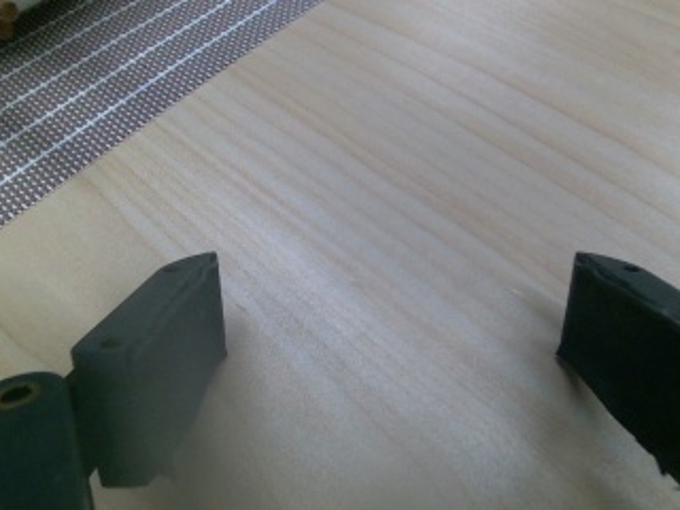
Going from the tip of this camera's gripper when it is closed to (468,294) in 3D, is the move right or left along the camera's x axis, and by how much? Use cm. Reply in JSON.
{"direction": "right", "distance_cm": 1.8}

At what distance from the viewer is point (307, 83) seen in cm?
14.5

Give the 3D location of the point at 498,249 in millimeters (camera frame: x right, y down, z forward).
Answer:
(40, -1, 115)

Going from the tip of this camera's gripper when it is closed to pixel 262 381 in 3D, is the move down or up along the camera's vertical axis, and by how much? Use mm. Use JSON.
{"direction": "down", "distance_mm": 21}

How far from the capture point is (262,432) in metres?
0.10

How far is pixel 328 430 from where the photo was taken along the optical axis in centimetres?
9.6

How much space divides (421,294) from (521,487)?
0.146 feet

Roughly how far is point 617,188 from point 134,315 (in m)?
0.12

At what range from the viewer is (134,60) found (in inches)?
5.98

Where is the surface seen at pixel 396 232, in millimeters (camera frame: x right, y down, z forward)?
(15, -6, 118)

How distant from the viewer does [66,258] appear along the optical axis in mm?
117

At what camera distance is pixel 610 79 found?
0.14 metres

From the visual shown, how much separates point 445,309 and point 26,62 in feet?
0.51

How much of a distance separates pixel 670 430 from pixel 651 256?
0.203ft

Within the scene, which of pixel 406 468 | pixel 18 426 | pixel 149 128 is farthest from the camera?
pixel 149 128

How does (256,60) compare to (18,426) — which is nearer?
(18,426)

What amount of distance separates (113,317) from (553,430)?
3.38 inches

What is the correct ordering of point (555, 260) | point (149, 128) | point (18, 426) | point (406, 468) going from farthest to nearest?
point (149, 128)
point (555, 260)
point (406, 468)
point (18, 426)

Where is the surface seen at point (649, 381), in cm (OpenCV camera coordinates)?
(4.7, 1.9, 6.8)

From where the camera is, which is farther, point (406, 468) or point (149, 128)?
point (149, 128)

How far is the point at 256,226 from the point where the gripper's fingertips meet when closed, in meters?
0.04

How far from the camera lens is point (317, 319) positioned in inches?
4.22

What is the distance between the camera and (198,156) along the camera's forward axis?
5.19 inches

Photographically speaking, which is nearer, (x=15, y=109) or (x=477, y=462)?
(x=477, y=462)

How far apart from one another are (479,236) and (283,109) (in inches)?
2.74

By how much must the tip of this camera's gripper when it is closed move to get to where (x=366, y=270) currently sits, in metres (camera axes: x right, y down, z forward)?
(-0.006, -0.002, 0.001)

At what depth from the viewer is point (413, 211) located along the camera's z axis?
12.1 centimetres
